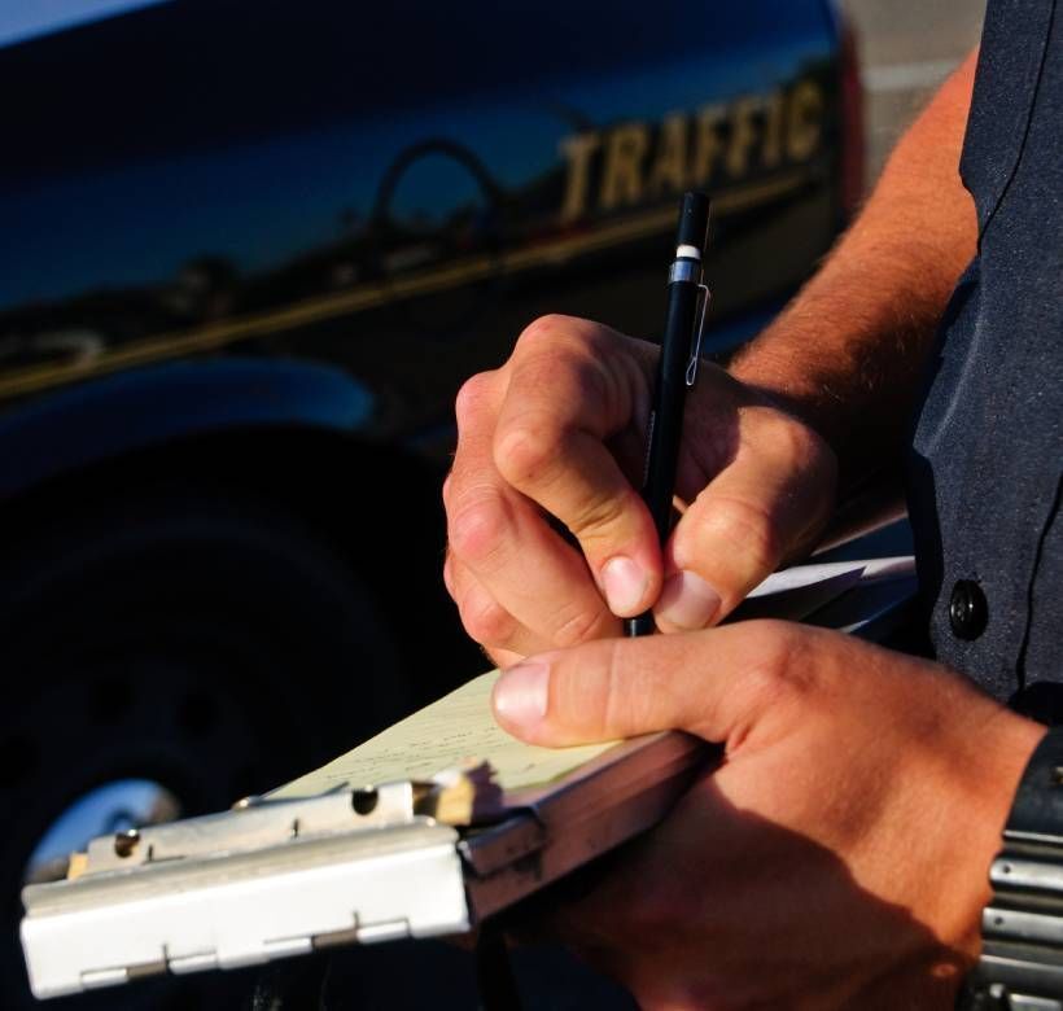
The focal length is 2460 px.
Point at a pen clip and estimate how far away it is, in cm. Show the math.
Position in the image: (698, 335)
Opposite edges: (690, 385), (705, 285)
Apparent size = √((705 − 690)² + (385 − 285)²) = 101 px
Real size ≈ 2.9 cm
Distance = focal length × real size ÷ apparent size = 2460 × 2.9 ÷ 101 = 70.6 cm
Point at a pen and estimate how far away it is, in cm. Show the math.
Position in the image: (674, 376)
Opposite edges: (639, 633), (698, 193)
Apparent size = √((698 − 639)² + (633 − 193)²) = 444 px
Real size ≈ 12.6 cm
Distance = focal length × real size ÷ apparent size = 2460 × 12.6 ÷ 444 = 69.8 cm
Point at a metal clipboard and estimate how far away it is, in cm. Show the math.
Position in the image: (364, 858)
Opposite edges: (27, 962), (909, 618)
Apparent size = √((909 − 27)² + (962 − 618)²) = 947 px
Real size ≈ 20.5 cm
Distance = focal length × real size ÷ apparent size = 2460 × 20.5 ÷ 947 = 53.3 cm
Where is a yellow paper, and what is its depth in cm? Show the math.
Position in the image: (445, 748)
Opposite edges: (271, 795), (613, 743)
Apparent size = √((613 − 271)² + (795 − 743)²) = 346 px
Real size ≈ 8.9 cm
Distance = focal length × real size ÷ apparent size = 2460 × 8.9 ÷ 346 = 63.3 cm
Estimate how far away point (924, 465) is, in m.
0.716
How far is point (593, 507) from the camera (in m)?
0.673
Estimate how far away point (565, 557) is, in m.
0.685
